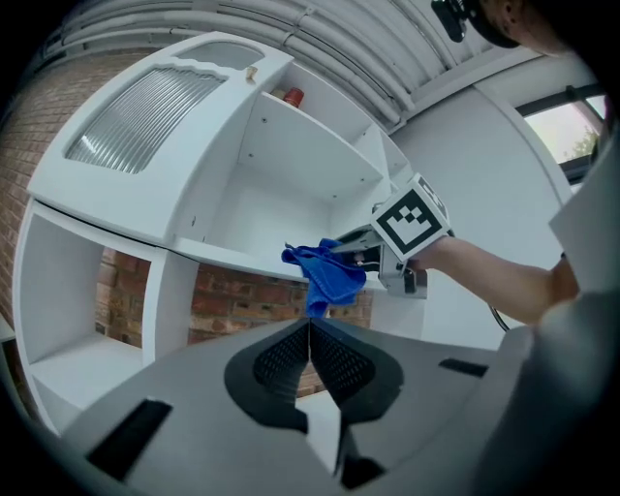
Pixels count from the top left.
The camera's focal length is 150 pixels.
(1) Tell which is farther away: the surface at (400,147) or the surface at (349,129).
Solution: surface at (400,147)
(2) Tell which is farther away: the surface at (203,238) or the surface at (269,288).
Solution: surface at (269,288)
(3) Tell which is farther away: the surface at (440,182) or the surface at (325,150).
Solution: surface at (440,182)
